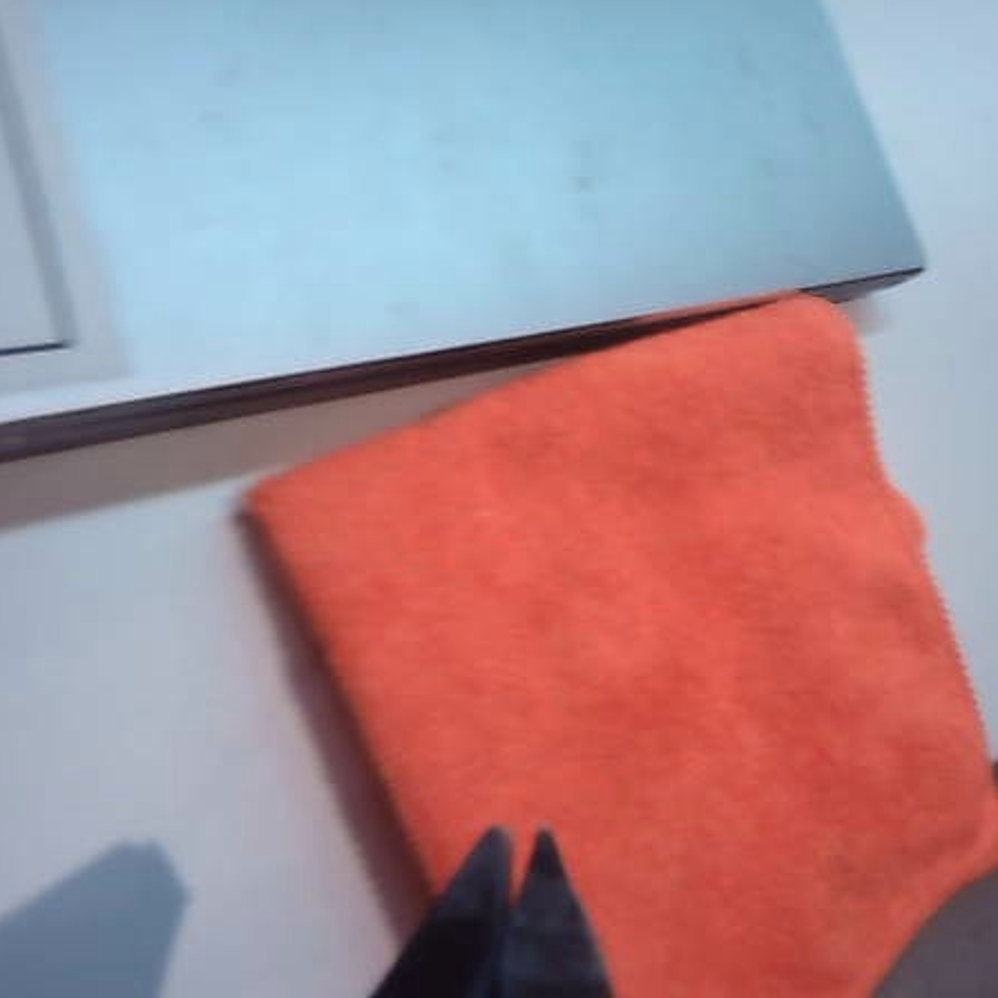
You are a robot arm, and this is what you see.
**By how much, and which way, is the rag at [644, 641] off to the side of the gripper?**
14mm right

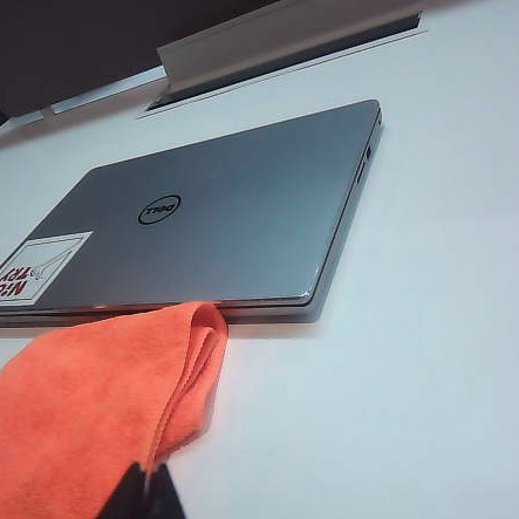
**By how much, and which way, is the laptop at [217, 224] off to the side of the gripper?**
15mm right

